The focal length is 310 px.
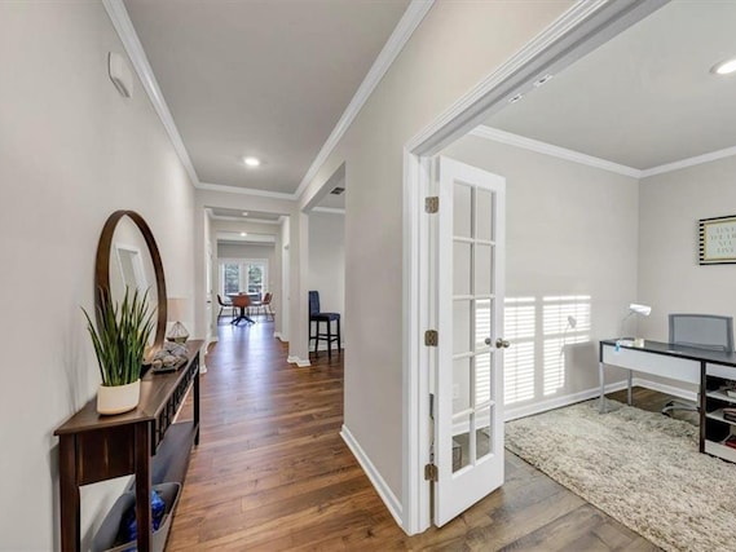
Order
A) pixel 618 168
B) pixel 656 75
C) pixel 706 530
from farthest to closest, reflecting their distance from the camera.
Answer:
pixel 618 168 → pixel 656 75 → pixel 706 530

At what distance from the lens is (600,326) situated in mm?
3366

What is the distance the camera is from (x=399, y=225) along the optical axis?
173 centimetres

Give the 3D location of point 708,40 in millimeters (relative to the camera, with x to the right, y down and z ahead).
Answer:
(1895, -1309, 1626)

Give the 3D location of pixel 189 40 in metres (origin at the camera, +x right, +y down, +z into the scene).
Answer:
(-1.03, -1.36, 1.83)

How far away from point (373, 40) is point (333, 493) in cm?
272

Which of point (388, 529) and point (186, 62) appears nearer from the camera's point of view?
point (388, 529)

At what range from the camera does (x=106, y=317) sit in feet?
4.19

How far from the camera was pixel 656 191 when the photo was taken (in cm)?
350

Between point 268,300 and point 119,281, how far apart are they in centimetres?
871

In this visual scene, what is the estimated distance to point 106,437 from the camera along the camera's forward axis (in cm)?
118

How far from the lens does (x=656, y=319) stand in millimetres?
3454

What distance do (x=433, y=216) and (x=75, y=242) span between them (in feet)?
5.16

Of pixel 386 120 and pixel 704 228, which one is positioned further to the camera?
pixel 704 228

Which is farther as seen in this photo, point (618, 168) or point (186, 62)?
point (618, 168)

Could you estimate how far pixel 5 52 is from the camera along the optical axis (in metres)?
0.93

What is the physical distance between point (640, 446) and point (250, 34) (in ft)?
12.9

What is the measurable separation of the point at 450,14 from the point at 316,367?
4.41m

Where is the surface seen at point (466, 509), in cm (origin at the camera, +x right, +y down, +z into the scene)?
(57, 135, 175)

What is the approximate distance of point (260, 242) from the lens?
10611 millimetres

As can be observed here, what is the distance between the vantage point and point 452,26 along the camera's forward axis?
4.28 ft

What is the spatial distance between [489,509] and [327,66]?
2.89 meters

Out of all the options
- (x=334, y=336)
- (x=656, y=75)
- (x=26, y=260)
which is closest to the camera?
(x=26, y=260)
